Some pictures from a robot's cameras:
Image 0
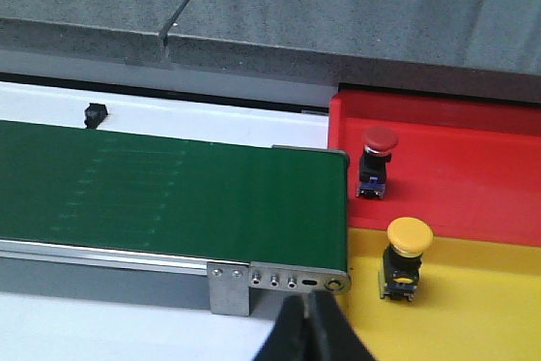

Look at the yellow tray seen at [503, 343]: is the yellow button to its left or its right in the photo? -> left
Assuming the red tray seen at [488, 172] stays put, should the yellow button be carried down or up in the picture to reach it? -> up
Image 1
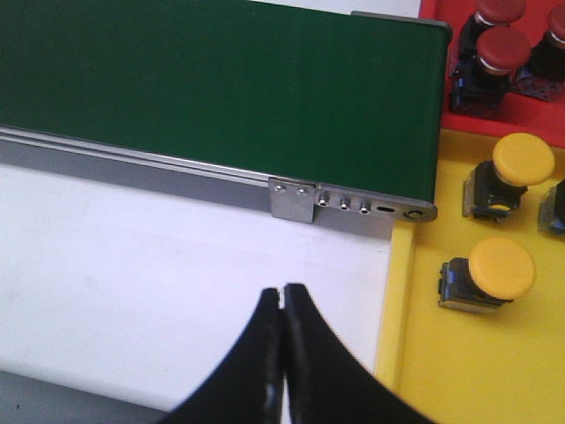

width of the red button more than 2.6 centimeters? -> yes
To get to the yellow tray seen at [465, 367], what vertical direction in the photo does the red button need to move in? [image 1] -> down
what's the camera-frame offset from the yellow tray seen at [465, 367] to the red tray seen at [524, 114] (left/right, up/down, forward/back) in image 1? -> right by 8.4 centimeters, up by 19.1 centimeters, forward by 7.7 centimeters
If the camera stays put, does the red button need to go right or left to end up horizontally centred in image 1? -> left
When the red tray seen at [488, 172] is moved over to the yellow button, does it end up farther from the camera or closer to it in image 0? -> closer
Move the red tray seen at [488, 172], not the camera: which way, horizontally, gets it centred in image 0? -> left
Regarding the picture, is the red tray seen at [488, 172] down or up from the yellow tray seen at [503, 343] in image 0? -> up
